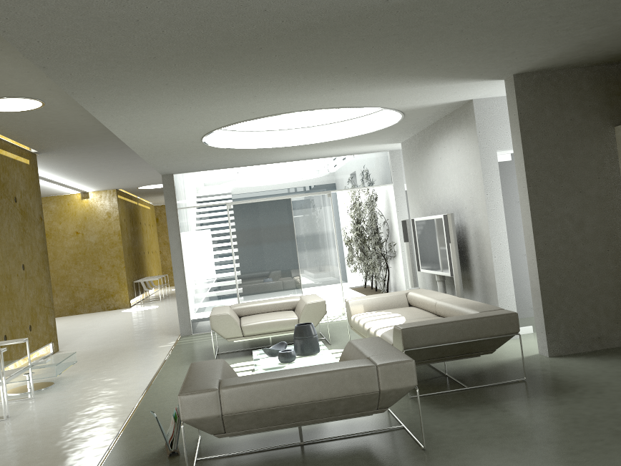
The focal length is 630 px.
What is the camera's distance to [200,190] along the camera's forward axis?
1064 centimetres

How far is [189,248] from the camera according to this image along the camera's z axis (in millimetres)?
10602

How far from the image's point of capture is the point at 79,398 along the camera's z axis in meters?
6.73

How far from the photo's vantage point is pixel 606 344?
19.9 feet

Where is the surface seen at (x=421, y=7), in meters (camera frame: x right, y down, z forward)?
(0.67, -1.35, 3.80)

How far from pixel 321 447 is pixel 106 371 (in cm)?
467

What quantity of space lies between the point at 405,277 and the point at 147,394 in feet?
18.6

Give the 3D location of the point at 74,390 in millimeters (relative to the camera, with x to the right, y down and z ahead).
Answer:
(-2655, 1772, 7165)

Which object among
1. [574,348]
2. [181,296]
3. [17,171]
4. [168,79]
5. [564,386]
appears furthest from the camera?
[181,296]

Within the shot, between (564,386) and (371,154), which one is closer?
(564,386)

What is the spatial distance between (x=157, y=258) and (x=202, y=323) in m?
14.5

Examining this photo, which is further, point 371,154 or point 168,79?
point 371,154

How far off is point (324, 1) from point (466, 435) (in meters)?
2.85

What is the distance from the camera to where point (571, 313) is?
6.05 meters

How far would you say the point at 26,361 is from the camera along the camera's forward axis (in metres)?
7.80

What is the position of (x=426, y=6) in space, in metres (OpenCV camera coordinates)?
(0.70, -1.36, 3.78)

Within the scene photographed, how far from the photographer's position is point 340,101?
248 inches

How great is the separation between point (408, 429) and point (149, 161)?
579 centimetres

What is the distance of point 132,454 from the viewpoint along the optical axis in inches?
182

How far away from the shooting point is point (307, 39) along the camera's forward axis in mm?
4158

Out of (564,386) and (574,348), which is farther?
(574,348)

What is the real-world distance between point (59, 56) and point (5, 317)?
5599 millimetres

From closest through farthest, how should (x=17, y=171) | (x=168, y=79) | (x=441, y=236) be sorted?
(x=168, y=79), (x=441, y=236), (x=17, y=171)
